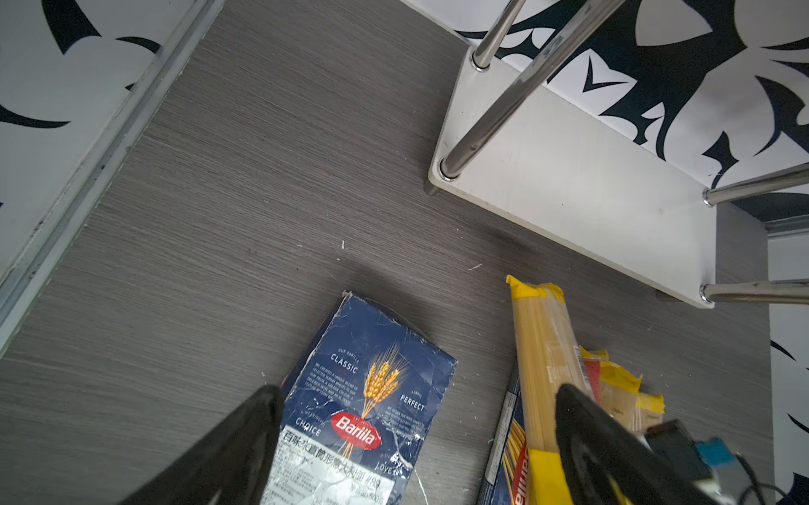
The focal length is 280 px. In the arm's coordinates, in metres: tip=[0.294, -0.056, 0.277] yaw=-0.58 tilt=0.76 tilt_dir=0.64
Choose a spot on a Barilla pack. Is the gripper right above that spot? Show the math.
Barilla pack: pixel (363, 388)
Going straight down, the gripper lands at: (352, 346)
Offset right in the image ≈ 0.012 m
Offset up in the image ≈ -0.035 m
Image right, in the arm's axes = (cos(yaw), sin(yaw)) = (cos(-0.58), sin(-0.58)) = (0.836, -0.548)
Image up, in the arm's axes = (-sin(yaw), cos(yaw)) = (0.548, 0.836)
Move = offset right * image right + offset up * image up = 0.012 * (0.836, -0.548) + (-0.035) * (0.548, 0.836) = (-0.009, -0.036) m
New position = tip + move = (0.294, -0.056) + (-0.009, -0.036) = (0.285, -0.092) m
Distance to move = sqrt((-0.009)^2 + (-0.036)^2) = 0.037 m
Lined up (within 0.02 m)? 0.037 >= 0.02, so no
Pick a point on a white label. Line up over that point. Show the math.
White label: pixel (313, 477)
Going straight down, the gripper lands at: (352, 346)
Offset right in the image ≈ -0.028 m
Offset up in the image ≈ -0.100 m
Image right, in the arm's axes = (cos(yaw), sin(yaw)) = (cos(-0.58), sin(-0.58)) = (0.836, -0.548)
Image up, in the arm's axes = (-sin(yaw), cos(yaw)) = (0.548, 0.836)
Move = offset right * image right + offset up * image up = -0.028 * (0.836, -0.548) + (-0.100) * (0.548, 0.836) = (-0.078, -0.068) m
New position = tip + move = (0.294, -0.056) + (-0.078, -0.068) = (0.216, -0.124) m
Distance to move = sqrt((-0.078)^2 + (-0.068)^2) = 0.103 m
Lined up before the move (within 0.02 m)? 0.103 >= 0.02, so no
